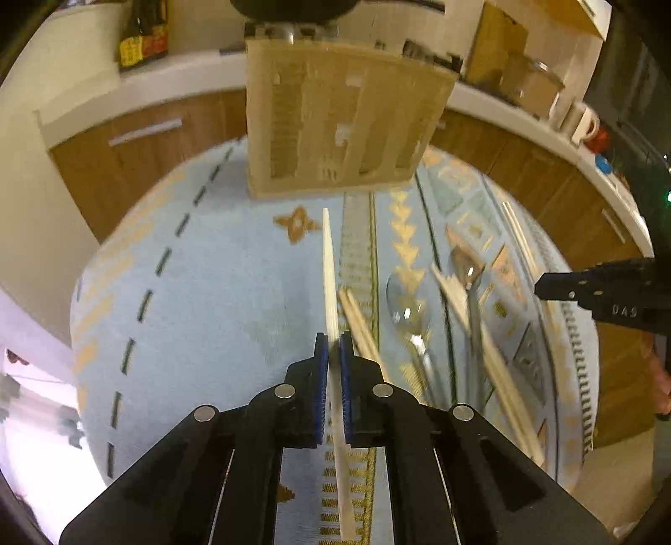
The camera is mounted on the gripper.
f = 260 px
**From the camera, how far is the spot at pixel (306, 169)?**
Along the camera's viewing axis, the spot at pixel (306, 169) is 221 mm out.

**When you look at this picture and think about how far things are from the camera, which would you say is nearer, the spot at pixel (177, 262) or the spot at pixel (317, 84)?**
Of the spot at pixel (177, 262) and the spot at pixel (317, 84), the camera is closer to the spot at pixel (317, 84).

**how far is it the spot at pixel (423, 108) to the spot at pixel (177, 262)**
The actual distance between the spot at pixel (423, 108) and the spot at pixel (177, 262) is close to 258 mm.

**Give me the depth of the spot at pixel (221, 389).**
The range from the camera to the spot at pixel (221, 389) is 140 mm.

